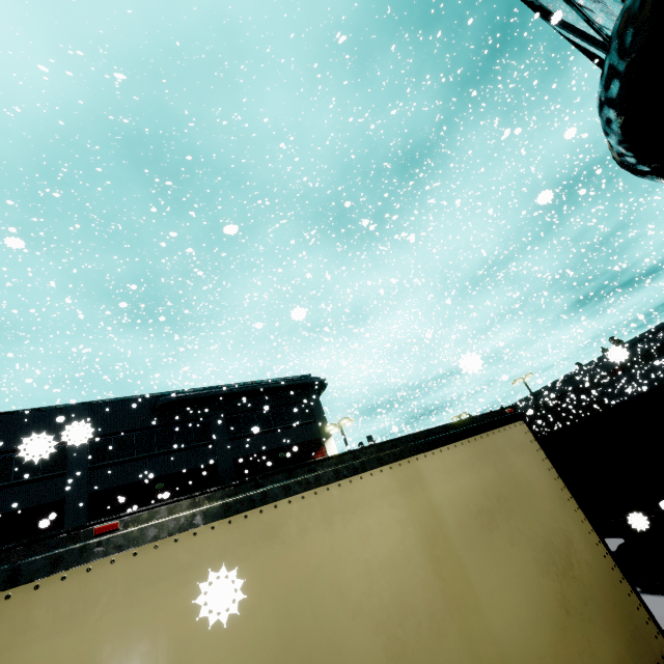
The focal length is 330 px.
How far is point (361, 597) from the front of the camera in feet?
8.24

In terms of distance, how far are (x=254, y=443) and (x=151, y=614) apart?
2345 centimetres

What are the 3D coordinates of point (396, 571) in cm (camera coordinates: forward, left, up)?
(272, -53, -196)

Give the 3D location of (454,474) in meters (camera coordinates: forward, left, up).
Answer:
(3.53, -1.31, -1.52)

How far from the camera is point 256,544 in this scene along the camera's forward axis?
244cm

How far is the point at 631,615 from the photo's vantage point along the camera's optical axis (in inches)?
134

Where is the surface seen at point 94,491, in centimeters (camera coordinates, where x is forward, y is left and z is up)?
(1886, 1347, -905)

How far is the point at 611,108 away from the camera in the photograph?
350cm

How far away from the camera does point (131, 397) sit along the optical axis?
2242cm

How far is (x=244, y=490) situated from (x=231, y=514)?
20cm

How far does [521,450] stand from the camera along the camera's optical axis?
4160 millimetres

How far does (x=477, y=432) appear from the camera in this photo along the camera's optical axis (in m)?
4.02

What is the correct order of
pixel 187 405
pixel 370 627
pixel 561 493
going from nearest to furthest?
pixel 370 627 < pixel 561 493 < pixel 187 405

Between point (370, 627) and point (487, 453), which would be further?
point (487, 453)

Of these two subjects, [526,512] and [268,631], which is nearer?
[268,631]

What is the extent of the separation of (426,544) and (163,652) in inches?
82.6

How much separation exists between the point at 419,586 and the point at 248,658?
1404mm

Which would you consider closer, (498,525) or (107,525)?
(107,525)

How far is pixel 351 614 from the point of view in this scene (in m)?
2.42

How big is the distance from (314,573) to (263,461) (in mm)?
22886

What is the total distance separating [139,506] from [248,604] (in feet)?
71.3

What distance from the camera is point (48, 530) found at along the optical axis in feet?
56.3

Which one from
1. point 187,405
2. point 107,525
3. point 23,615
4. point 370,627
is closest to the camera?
point 23,615
